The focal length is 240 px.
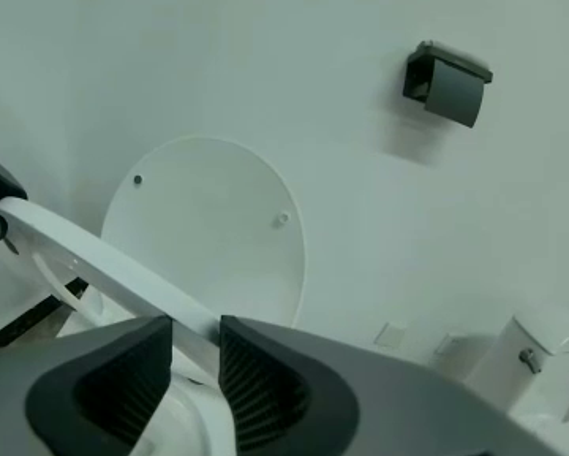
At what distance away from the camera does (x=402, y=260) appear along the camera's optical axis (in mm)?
687

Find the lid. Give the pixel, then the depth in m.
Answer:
(211, 216), 0.359 m

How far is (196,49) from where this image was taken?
498 mm

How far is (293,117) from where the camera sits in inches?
22.26

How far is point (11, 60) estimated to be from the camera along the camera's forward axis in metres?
0.270

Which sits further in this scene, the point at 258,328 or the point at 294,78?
the point at 294,78

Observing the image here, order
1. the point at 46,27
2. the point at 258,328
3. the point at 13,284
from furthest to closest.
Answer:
the point at 13,284 → the point at 46,27 → the point at 258,328

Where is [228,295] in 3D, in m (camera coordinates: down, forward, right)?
(0.111, 0.379, -0.087)

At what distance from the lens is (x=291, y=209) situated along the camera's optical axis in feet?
1.136

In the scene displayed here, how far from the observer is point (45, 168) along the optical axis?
513mm

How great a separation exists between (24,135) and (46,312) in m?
0.710

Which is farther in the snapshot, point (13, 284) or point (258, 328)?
point (13, 284)

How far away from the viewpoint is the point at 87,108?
550 millimetres

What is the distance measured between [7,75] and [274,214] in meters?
0.811

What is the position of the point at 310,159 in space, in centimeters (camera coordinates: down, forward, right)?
(-16.9, 60.1, 7.0)

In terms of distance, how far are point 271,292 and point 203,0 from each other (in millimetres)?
716

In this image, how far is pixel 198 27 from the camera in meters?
0.474

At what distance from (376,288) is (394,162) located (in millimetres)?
356

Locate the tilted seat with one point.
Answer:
(98, 260)
